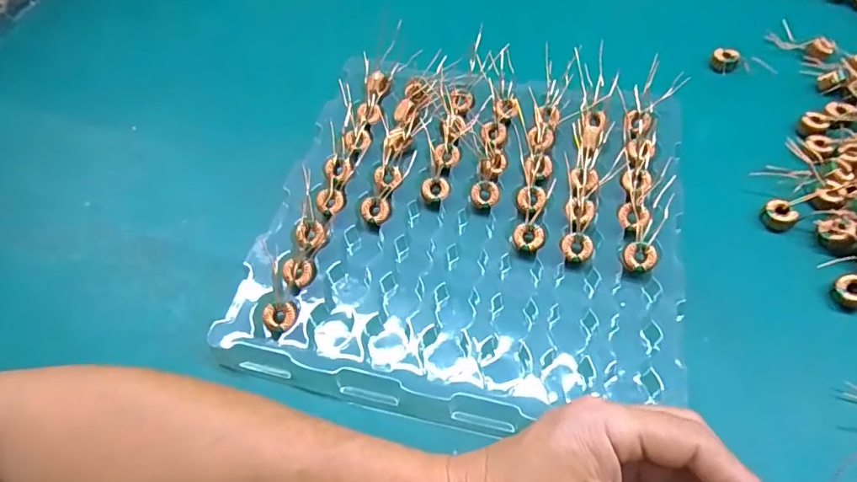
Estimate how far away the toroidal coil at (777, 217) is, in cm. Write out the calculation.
Edge pixels: (759, 215), (800, 215)
Real size ≈ 2.9 cm
Size in pixels = 800 - 759 = 41 px
Focal length ≈ 520 px
Distance from the camera = focal length * real size / size in pixels = 520 * 2.9 / 41 = 36.8 cm
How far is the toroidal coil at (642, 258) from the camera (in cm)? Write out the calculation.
Edge pixels: (620, 257), (658, 257)
Real size ≈ 2.5 cm
Size in pixels = 658 - 620 = 38 px
Distance from the camera = focal length * real size / size in pixels = 520 * 2.5 / 38 = 34.2 cm
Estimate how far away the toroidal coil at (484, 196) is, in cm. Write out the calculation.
Edge pixels: (469, 194), (500, 194)
Real size ≈ 2.2 cm
Size in pixels = 500 - 469 = 31 px
Distance from the camera = focal length * real size / size in pixels = 520 * 2.2 / 31 = 36.9 cm
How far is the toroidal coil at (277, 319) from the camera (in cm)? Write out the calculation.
Edge pixels: (261, 317), (297, 317)
Real size ≈ 2.3 cm
Size in pixels = 297 - 261 = 36 px
Distance from the camera = focal length * real size / size in pixels = 520 * 2.3 / 36 = 33.2 cm
